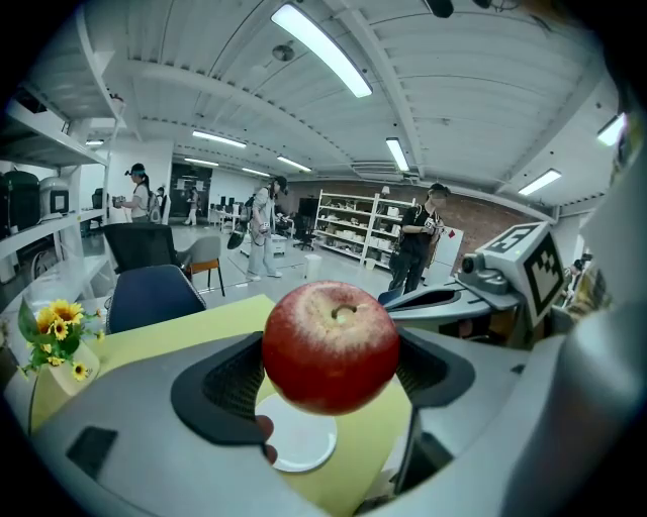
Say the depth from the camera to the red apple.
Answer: 0.2 ft.
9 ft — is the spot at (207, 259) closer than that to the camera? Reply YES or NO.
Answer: YES.
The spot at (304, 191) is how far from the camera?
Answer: 18.7 ft.
